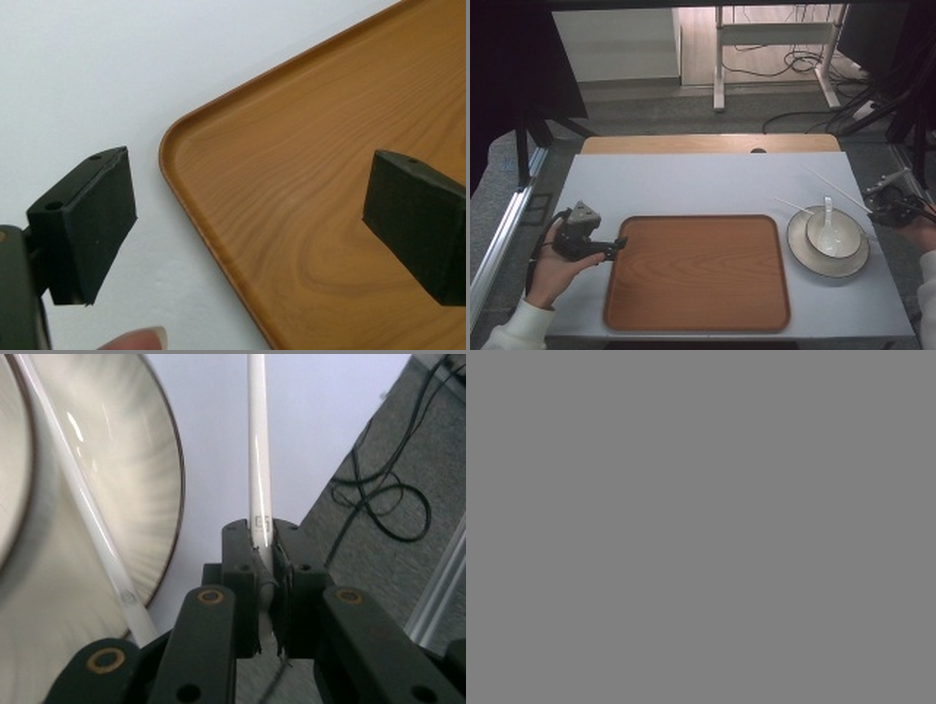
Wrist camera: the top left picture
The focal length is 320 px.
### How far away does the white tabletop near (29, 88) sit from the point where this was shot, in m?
0.242 m.

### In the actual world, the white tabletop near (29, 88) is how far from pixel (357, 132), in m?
0.248 m.

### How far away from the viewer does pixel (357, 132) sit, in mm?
221 mm.

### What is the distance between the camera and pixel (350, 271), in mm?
181 mm.

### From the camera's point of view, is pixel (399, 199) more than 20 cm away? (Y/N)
N.

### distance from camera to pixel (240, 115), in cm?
22.7 cm.

